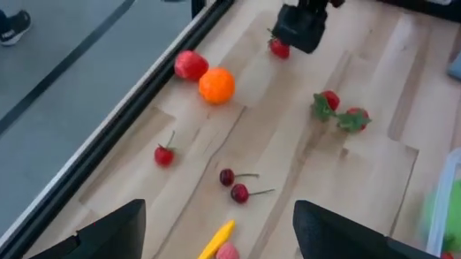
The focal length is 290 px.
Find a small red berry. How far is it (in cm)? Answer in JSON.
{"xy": [226, 173], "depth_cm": 35.6}
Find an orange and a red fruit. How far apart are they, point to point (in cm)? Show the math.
Orange: at (216, 87), depth ≈ 40.3 cm
Red fruit: at (191, 64), depth ≈ 42.0 cm
Offset across the image ≈ 5.2 cm
Depth offset = 42.0 − 40.3 = 1.7 cm
Straight-line distance = √(offset across the image² + depth offset²) = √(5.2² + 1.7²) = 5.5 cm
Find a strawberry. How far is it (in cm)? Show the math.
Position in the image: (354, 120)
Opposite edges: (354, 108), (354, 132)
Span in the image = 132 − 108 = 24 px
Real span ≈ 3.1 cm
Distance from the camera = focal length × real span / span in the image = 290 × 3.1 / 24 = 37.5 cm
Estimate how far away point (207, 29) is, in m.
0.49
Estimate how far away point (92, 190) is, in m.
0.38
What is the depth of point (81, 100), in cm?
154.7
